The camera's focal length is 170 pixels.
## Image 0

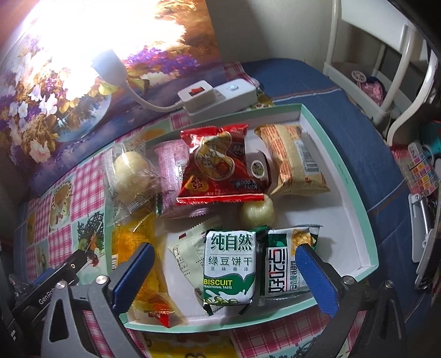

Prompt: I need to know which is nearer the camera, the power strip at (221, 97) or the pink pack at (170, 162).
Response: The nearer to the camera, of the power strip at (221, 97) and the pink pack at (170, 162), is the pink pack.

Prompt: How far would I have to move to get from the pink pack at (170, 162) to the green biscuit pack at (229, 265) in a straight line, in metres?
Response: Straight-line distance, the pink pack at (170, 162) to the green biscuit pack at (229, 265): 0.120 m.

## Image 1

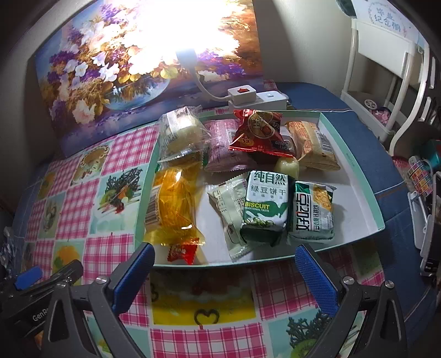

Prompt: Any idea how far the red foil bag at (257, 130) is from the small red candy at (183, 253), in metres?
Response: Going straight from the red foil bag at (257, 130) to the small red candy at (183, 253) covers 0.158 m.

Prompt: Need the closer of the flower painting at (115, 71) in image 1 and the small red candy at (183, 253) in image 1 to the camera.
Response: Of the flower painting at (115, 71) in image 1 and the small red candy at (183, 253) in image 1, the one in front from the camera's view is the small red candy.

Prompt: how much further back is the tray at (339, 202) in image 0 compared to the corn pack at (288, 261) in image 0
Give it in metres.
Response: Seen from the camera, the tray at (339, 202) in image 0 lies further off than the corn pack at (288, 261) in image 0 by about 0.038 m.

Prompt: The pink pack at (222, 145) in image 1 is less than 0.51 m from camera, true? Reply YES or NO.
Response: YES

